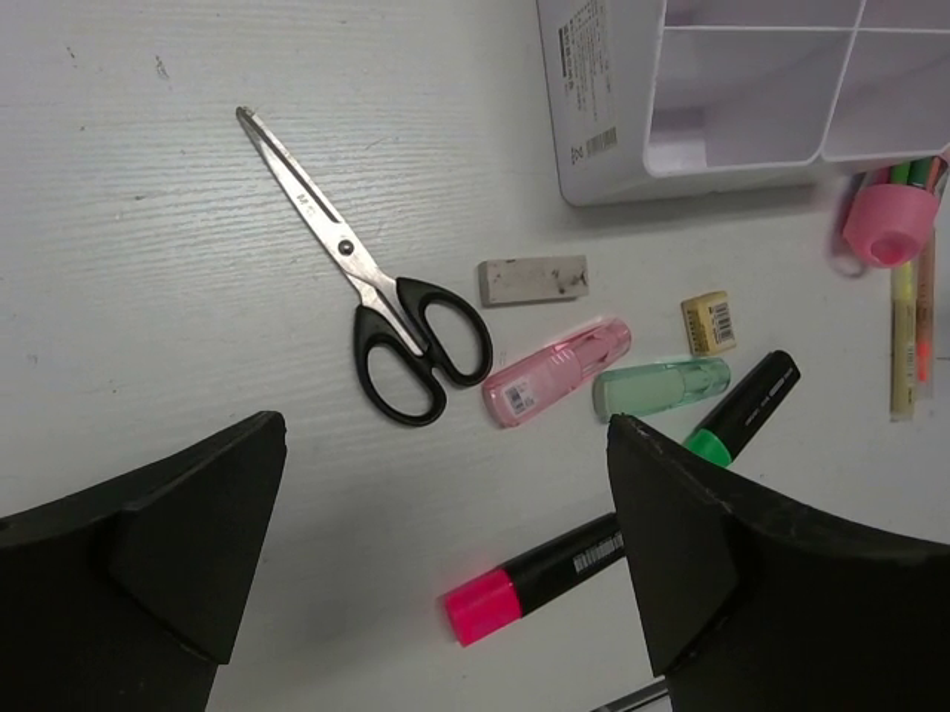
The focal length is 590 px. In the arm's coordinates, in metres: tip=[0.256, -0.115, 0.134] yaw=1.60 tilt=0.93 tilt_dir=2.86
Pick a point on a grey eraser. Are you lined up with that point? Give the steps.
Grey eraser: at (533, 281)
Going straight down, the gripper lands at: (352, 394)
Gap right in the picture ≈ 0.085 m
Gap up in the picture ≈ 0.054 m
Picture right, in the arm's axes = (cos(yaw), sin(yaw)) = (cos(1.60), sin(1.60)) = (-0.029, 1.000)
Picture up, in the arm's axes = (-sin(yaw), cos(yaw)) = (-1.000, -0.029)
Move = gap right · picture right + gap up · picture up = 0.085 · (-0.029, 1.000) + 0.054 · (-1.000, -0.029) = (-0.056, 0.083) m
Target = tip + move = (0.256, -0.115) + (-0.056, 0.083) = (0.200, -0.032) m
Distance to move = √((-0.056)² + 0.083²) = 0.100 m
Lined up (within 0.02 m)? 0.100 ≥ 0.02, so no
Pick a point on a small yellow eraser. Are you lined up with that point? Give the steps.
Small yellow eraser: at (708, 324)
Going straight down, the gripper lands at: (352, 394)
Gap right in the picture ≈ 0.191 m
Gap up in the picture ≈ 0.034 m
Picture right, in the arm's axes = (cos(yaw), sin(yaw)) = (cos(1.60), sin(1.60)) = (-0.029, 1.000)
Picture up, in the arm's axes = (-sin(yaw), cos(yaw)) = (-1.000, -0.029)
Move = gap right · picture right + gap up · picture up = 0.191 · (-0.029, 1.000) + 0.034 · (-1.000, -0.029) = (-0.040, 0.190) m
Target = tip + move = (0.256, -0.115) + (-0.040, 0.190) = (0.216, 0.075) m
Distance to move = √((-0.040)² + 0.190²) = 0.194 m
Lined up (within 0.02 m)? 0.194 ≥ 0.02, so no
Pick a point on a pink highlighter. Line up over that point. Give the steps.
Pink highlighter: at (529, 583)
Going straight down, the gripper lands at: (352, 394)
Gap right in the picture ≈ 0.083 m
Gap up in the picture ≈ -0.093 m
Picture right, in the arm's axes = (cos(yaw), sin(yaw)) = (cos(1.60), sin(1.60)) = (-0.029, 1.000)
Picture up, in the arm's axes = (-sin(yaw), cos(yaw)) = (-1.000, -0.029)
Move = gap right · picture right + gap up · picture up = 0.083 · (-0.029, 1.000) + (-0.093) · (-1.000, -0.029) = (0.091, 0.086) m
Target = tip + move = (0.256, -0.115) + (0.091, 0.086) = (0.347, -0.029) m
Distance to move = √(0.091² + 0.086²) = 0.125 m
Lined up already (within 0.02 m)? 0.125 ≥ 0.02, so no
